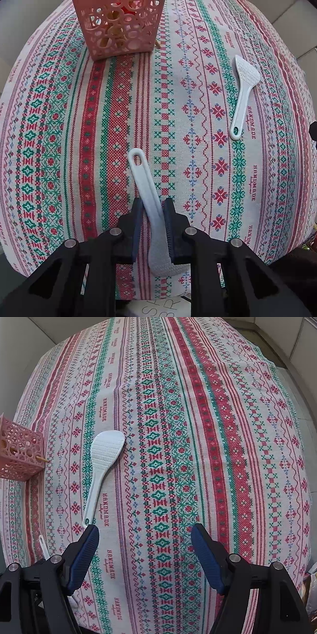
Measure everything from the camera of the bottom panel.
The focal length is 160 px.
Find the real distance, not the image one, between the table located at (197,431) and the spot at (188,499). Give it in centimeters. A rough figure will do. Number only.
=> 8
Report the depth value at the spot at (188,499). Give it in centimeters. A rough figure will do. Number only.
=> 17
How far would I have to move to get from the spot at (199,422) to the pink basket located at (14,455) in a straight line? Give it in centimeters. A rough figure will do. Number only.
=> 26
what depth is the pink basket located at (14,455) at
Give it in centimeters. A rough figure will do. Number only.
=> 16
